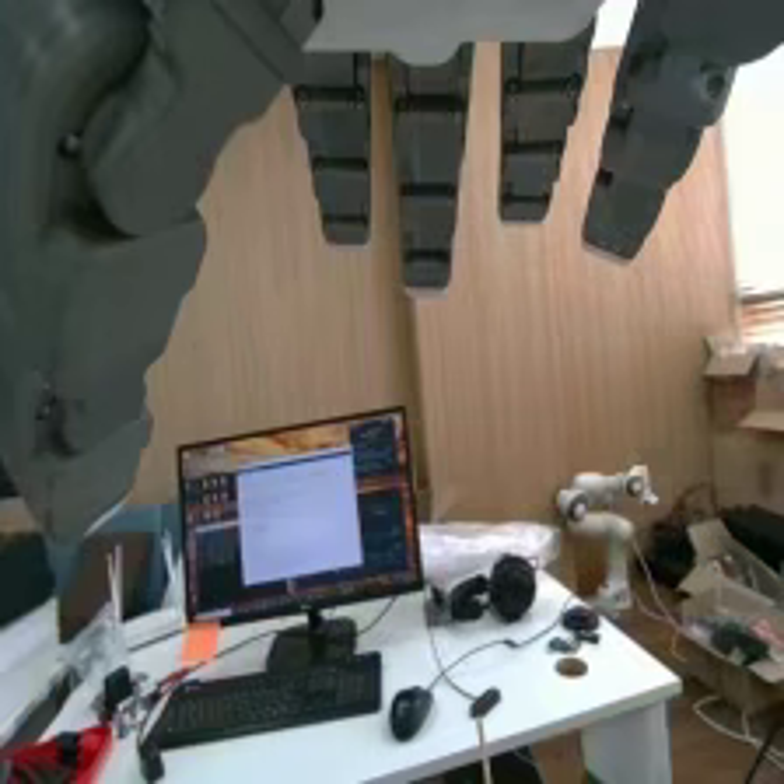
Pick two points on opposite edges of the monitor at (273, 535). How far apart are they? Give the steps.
Real span ~ 52.7 cm
Edge pixels: (185, 544), (415, 523)
Apparent span = sqrt((415 - 185)**2 + (544 - 523)**2) = 231 px
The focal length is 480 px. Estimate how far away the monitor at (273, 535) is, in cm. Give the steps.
Distance from the camera = focal length * real span / apparent span = 480 * 52.7 / 231 = 109.5 cm
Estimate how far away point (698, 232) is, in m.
3.006
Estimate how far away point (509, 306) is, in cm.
274.8
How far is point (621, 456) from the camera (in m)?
2.877
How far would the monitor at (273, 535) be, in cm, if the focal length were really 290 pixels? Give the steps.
Distance from the camera = focal length * real span / apparent span = 290 * 52.7 / 231 = 66.2 cm
